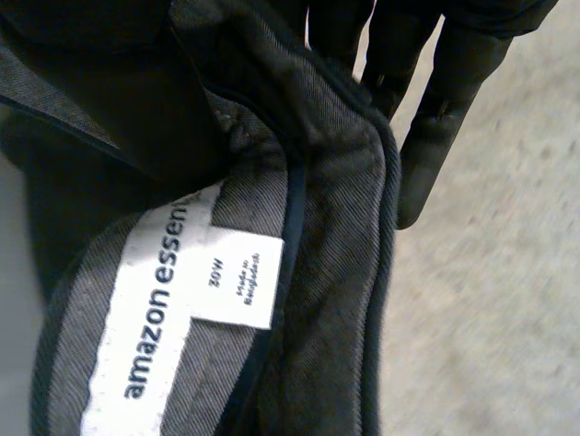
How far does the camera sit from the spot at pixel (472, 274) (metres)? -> Along the camera's viewing axis, the spot at pixel (472, 274) is 0.468m out.
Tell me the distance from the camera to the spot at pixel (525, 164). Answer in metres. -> From where the picture was taken, the spot at pixel (525, 164) is about 0.448m away.
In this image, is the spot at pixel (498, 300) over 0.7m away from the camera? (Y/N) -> N
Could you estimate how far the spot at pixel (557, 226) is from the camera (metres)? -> In this image, the depth of the spot at pixel (557, 226) is roughly 0.431m.
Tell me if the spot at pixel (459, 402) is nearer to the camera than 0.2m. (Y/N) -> N
